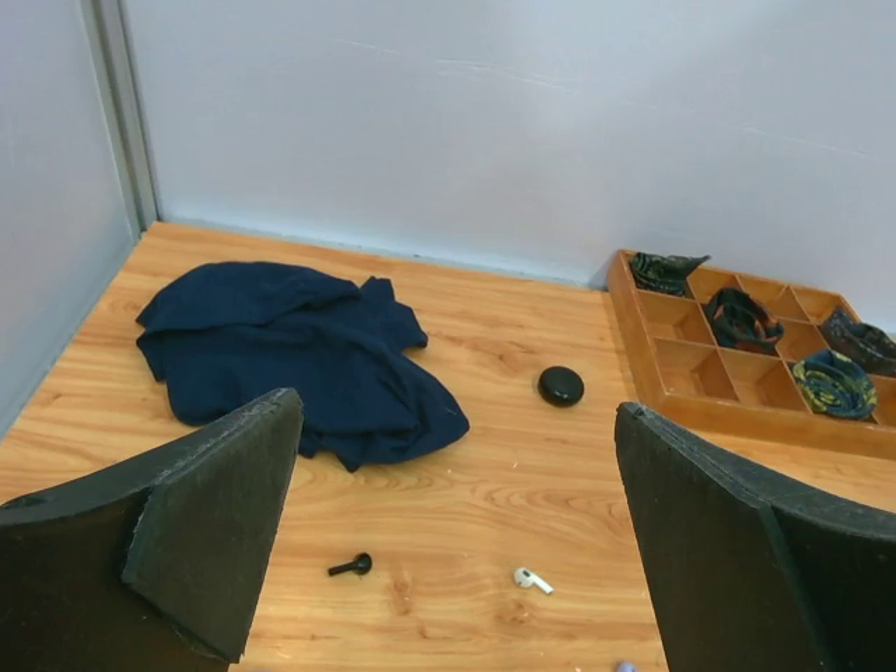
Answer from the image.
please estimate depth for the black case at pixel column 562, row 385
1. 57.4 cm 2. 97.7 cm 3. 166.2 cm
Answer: 1
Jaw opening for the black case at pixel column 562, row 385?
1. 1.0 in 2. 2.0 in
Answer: 2
